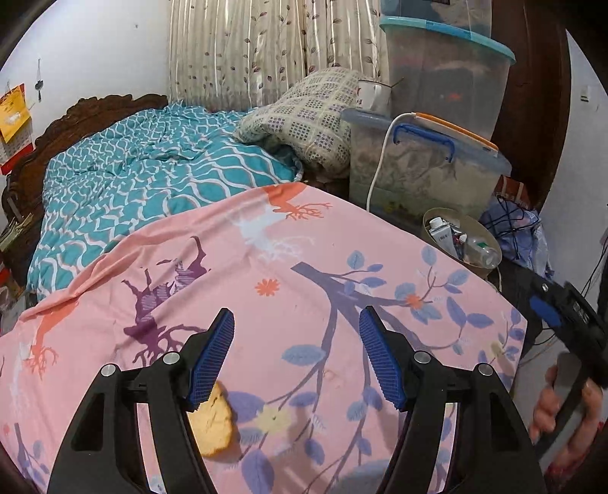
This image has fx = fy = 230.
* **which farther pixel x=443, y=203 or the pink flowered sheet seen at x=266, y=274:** pixel x=443, y=203
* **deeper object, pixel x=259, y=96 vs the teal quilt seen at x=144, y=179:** pixel x=259, y=96
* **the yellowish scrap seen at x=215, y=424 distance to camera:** 16.4 cm
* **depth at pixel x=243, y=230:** 41.9 cm
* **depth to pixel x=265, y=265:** 34.5 cm
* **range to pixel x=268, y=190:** 53.3 cm
